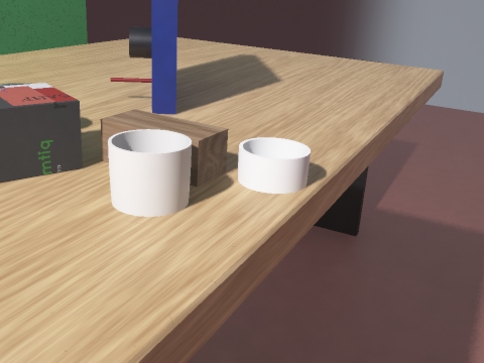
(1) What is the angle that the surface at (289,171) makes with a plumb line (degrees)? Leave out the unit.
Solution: 1
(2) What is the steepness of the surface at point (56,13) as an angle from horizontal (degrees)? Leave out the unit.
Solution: 90
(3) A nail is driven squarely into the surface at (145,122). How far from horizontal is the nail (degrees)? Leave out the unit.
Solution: 90
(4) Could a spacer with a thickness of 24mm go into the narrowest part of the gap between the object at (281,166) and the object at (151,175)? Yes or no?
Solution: yes
